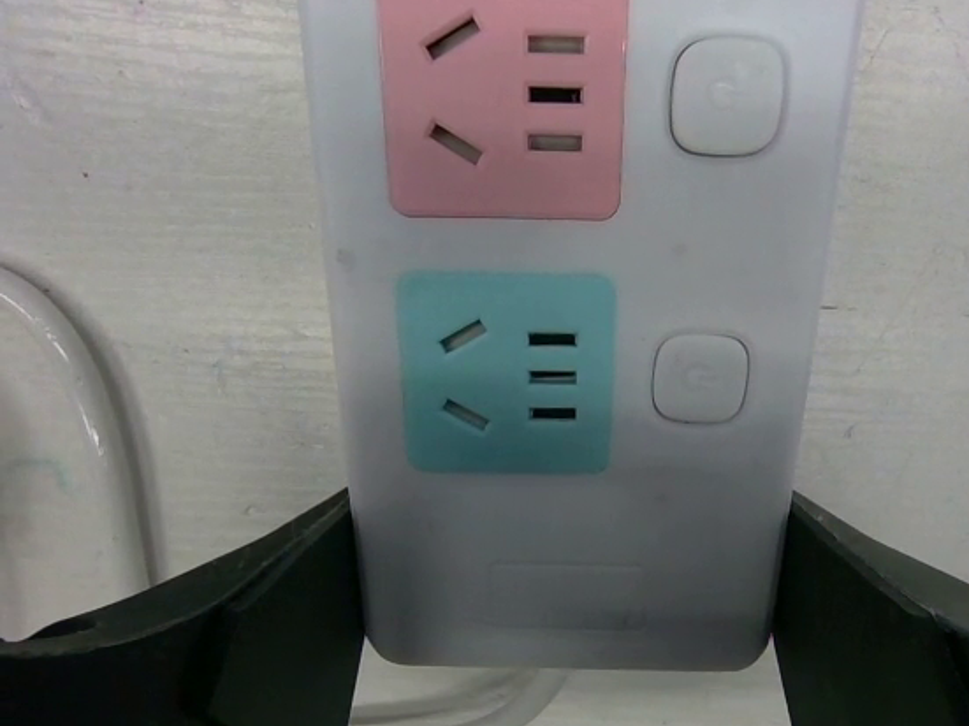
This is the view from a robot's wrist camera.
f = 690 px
Q: how far are the fingertips from the socket at (x=502, y=78)? Reply in plain English.
It measures 8.6 cm.

